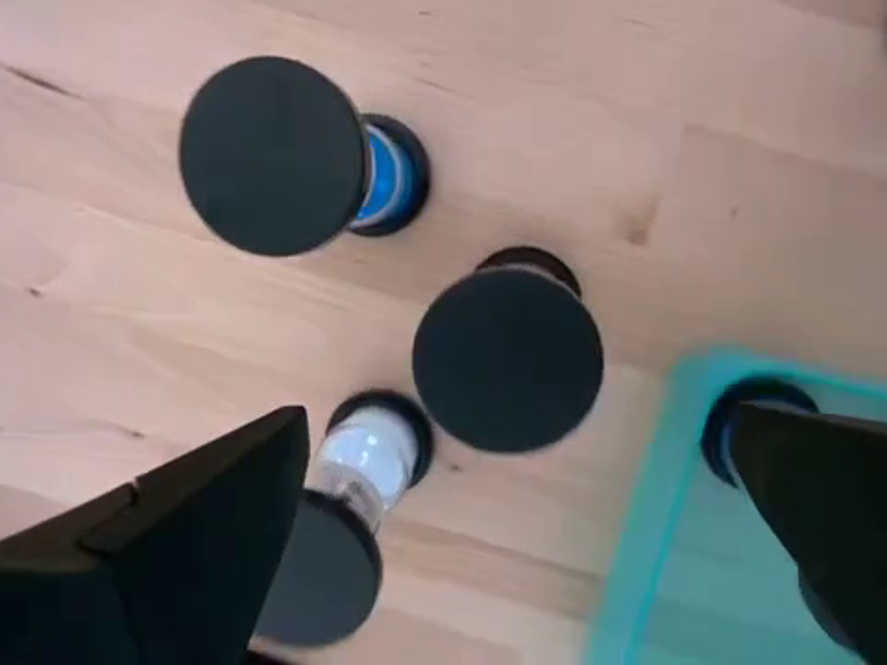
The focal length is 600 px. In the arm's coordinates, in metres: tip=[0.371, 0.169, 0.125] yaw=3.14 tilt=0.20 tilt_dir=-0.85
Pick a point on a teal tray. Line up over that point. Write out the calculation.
Teal tray: at (704, 608)
Spot straight below the gripper: (535, 378)
Error right in the picture ~ 0.074 m
Error up in the picture ~ -0.131 m
Picture right, in the arm's axes = (cos(yaw), sin(yaw)) = (cos(3.14), sin(3.14)) = (-1.000, 0.002)
Picture up, in the arm's axes = (-sin(yaw), cos(yaw)) = (-0.002, -1.000)
Move = error right * picture right + error up * picture up = 0.074 * (-1.000, 0.002) + (-0.131) * (-0.002, -1.000) = (-0.074, 0.131) m
New position = tip + move = (0.371, 0.169) + (-0.074, 0.131) = (0.297, 0.300) m
Distance to move = sqrt((-0.074)**2 + 0.131**2) = 0.150 m
Lined up before the move (within 0.02 m)? 0.150 >= 0.02, so no
